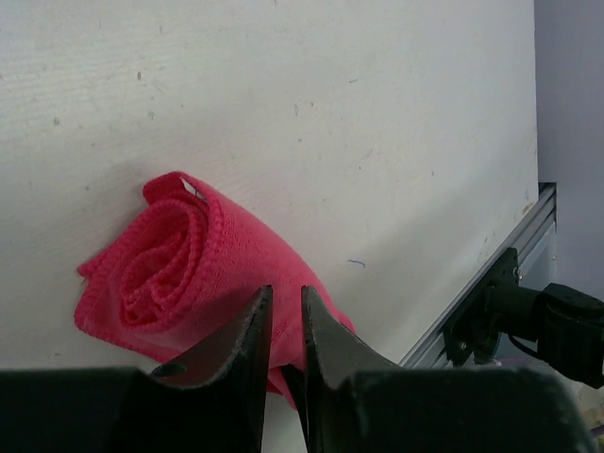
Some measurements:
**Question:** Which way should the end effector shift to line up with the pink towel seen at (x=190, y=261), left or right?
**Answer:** Left

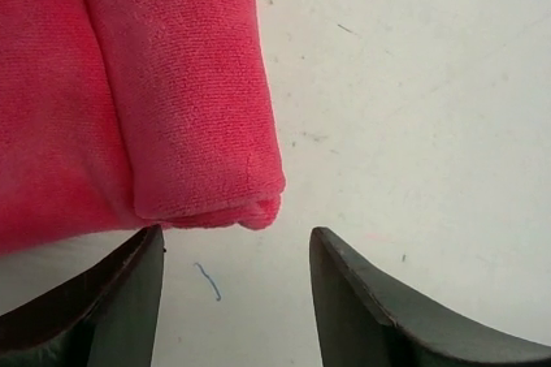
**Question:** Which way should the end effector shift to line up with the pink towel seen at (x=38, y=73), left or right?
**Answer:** Left

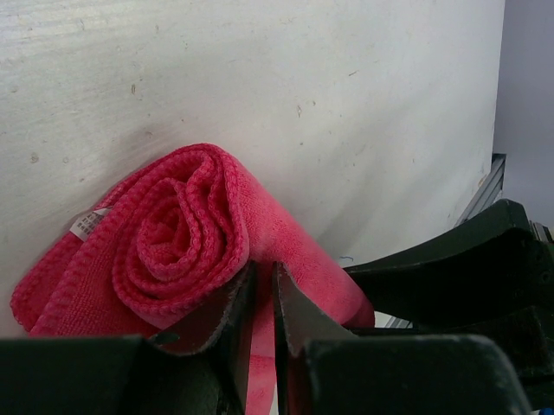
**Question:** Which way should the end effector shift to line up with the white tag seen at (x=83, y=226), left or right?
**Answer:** Left

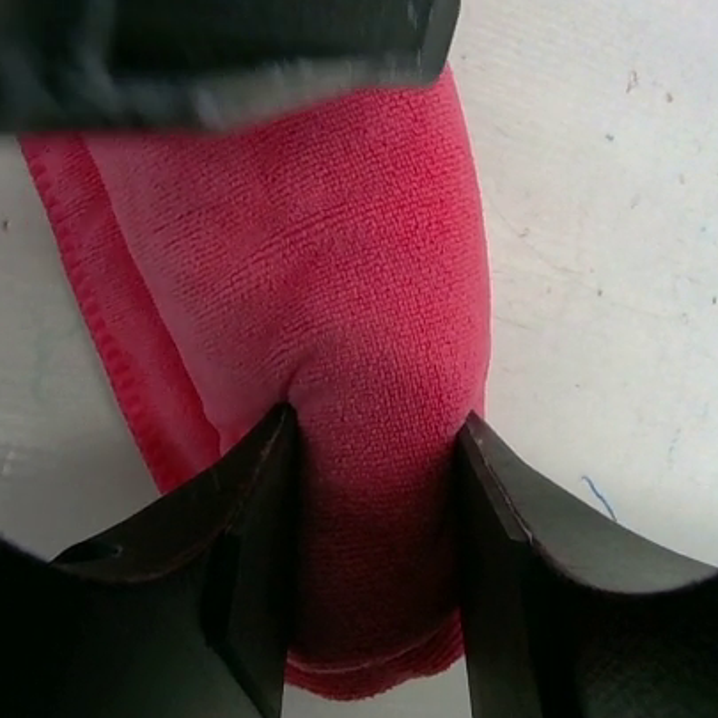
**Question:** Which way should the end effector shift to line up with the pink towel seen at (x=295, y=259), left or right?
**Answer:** Left

